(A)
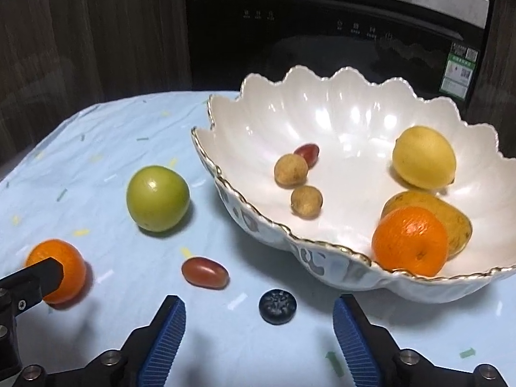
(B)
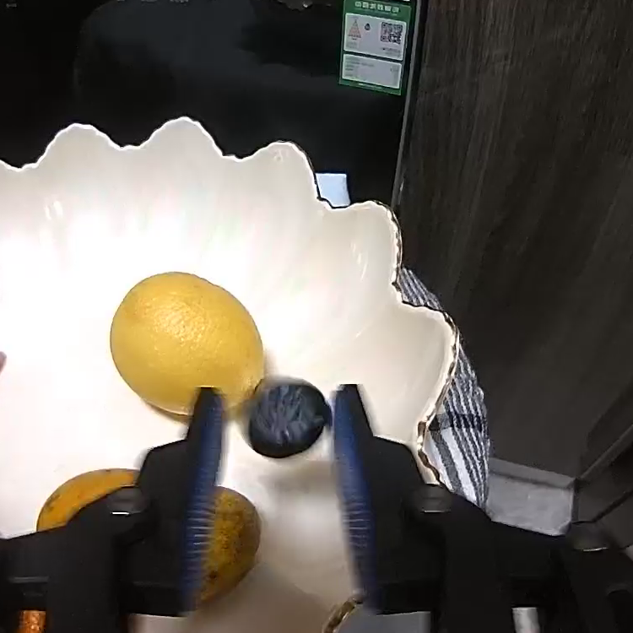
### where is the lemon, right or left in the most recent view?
Left.

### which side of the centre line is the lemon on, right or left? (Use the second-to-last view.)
Right.

